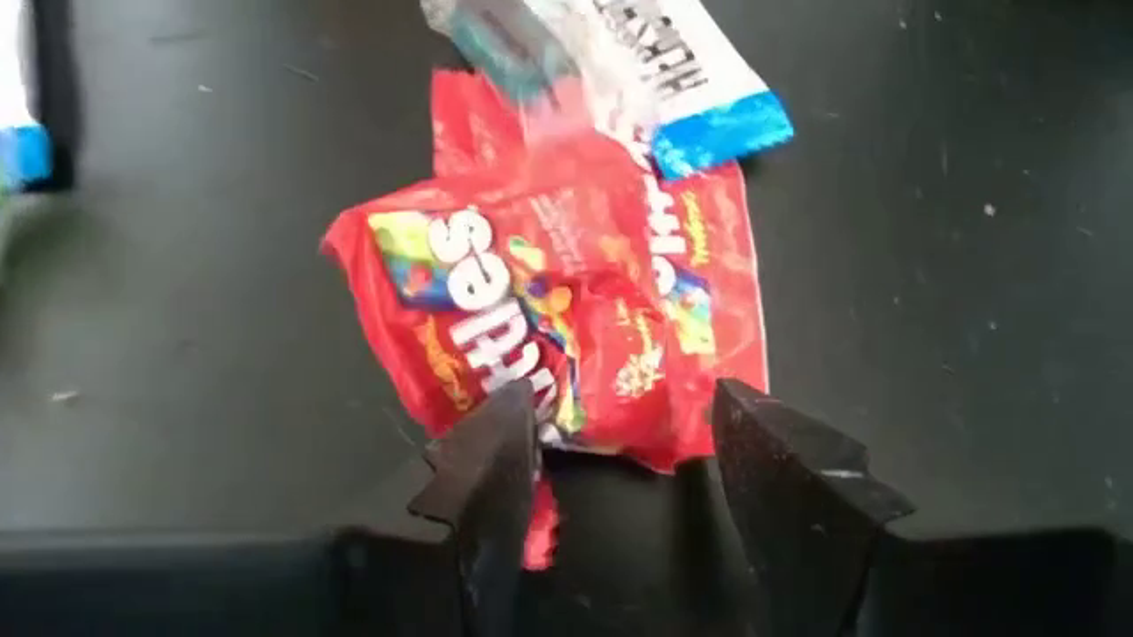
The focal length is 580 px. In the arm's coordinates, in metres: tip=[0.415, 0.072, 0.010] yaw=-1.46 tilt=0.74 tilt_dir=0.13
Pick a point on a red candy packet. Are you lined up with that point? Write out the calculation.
Red candy packet: at (530, 303)
Where the gripper would land if it went straight down: (619, 413)
Gap right in the picture ~ -0.017 m
Gap up in the picture ~ 0.020 m
Picture right, in the arm's axes = (cos(yaw), sin(yaw)) = (cos(-1.46), sin(-1.46)) = (0.111, -0.994)
Picture up, in the arm's axes = (-sin(yaw), cos(yaw)) = (0.994, 0.111)
Move = gap right * picture right + gap up * picture up = -0.017 * (0.111, -0.994) + 0.020 * (0.994, 0.111) = (0.018, 0.019) m
Target = tip + move = (0.415, 0.072) + (0.018, 0.019) = (0.433, 0.091) m
Length of the move = sqrt(0.018**2 + 0.019**2) = 0.026 m
Lined up (within 0.02 m)? 0.026 >= 0.02, so no
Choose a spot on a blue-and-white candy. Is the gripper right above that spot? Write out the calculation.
Blue-and-white candy: at (655, 71)
Where the gripper would land if it went straight down: (619, 413)
Gap right in the picture ~ 0.011 m
Gap up in the picture ~ 0.083 m
Picture right, in the arm's axes = (cos(yaw), sin(yaw)) = (cos(-1.46), sin(-1.46)) = (0.111, -0.994)
Picture up, in the arm's axes = (-sin(yaw), cos(yaw)) = (0.994, 0.111)
Move = gap right * picture right + gap up * picture up = 0.011 * (0.111, -0.994) + 0.083 * (0.994, 0.111) = (0.084, -0.002) m
Target = tip + move = (0.415, 0.072) + (0.084, -0.002) = (0.499, 0.070) m
Length of the move = sqrt(0.084**2 + (-0.002)**2) = 0.084 m
Lined up (within 0.02 m)? 0.084 >= 0.02, so no
